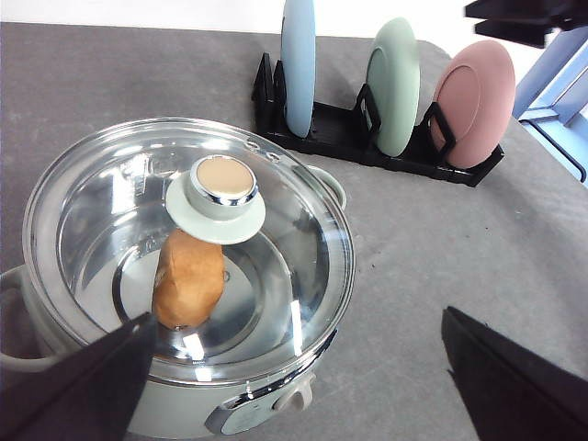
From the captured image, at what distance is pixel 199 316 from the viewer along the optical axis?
1.106 feet

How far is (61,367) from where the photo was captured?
91 millimetres

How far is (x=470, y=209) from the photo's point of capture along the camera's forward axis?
708 mm

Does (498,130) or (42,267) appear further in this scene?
(498,130)

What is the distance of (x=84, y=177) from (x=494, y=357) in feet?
1.06

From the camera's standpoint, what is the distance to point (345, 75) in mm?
859

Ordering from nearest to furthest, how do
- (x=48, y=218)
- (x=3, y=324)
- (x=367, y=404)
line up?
1. (x=48, y=218)
2. (x=3, y=324)
3. (x=367, y=404)

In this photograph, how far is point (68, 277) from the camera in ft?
0.98

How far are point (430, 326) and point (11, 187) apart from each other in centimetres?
50.1

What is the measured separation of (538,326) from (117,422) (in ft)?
2.02

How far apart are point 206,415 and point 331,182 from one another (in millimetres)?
249

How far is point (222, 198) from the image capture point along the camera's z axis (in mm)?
274

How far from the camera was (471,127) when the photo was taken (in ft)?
2.11

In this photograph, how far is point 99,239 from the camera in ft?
1.20

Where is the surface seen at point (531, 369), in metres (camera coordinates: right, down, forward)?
(0.048, 0.032, 0.089)

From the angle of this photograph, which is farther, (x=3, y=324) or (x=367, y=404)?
(x=367, y=404)

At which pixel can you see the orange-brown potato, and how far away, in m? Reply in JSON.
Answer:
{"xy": [186, 277], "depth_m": 0.330}

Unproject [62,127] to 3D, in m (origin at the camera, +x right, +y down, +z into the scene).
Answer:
(-0.302, -0.115, 0.521)
